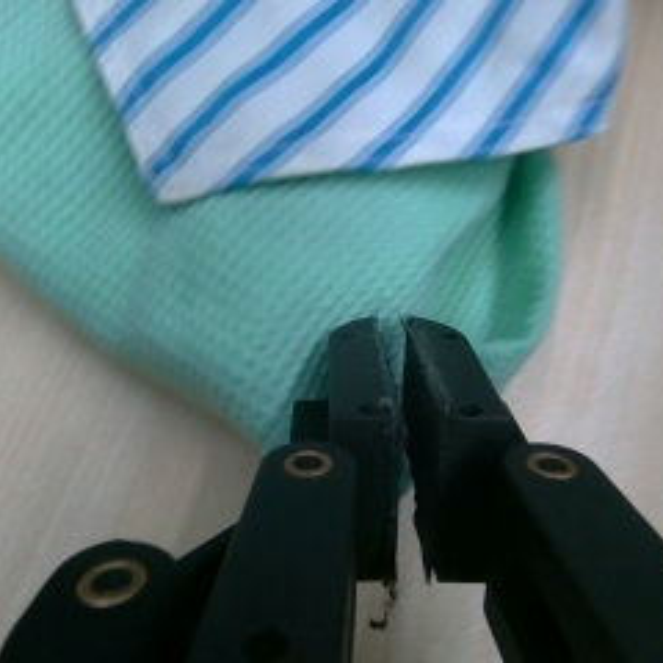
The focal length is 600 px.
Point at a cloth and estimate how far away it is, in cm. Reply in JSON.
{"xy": [269, 89], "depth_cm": 10.5}
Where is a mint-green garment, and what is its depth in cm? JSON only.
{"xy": [211, 283], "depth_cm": 9.8}
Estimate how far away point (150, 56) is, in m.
0.12
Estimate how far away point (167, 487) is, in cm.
11.4
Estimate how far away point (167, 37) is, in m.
0.11
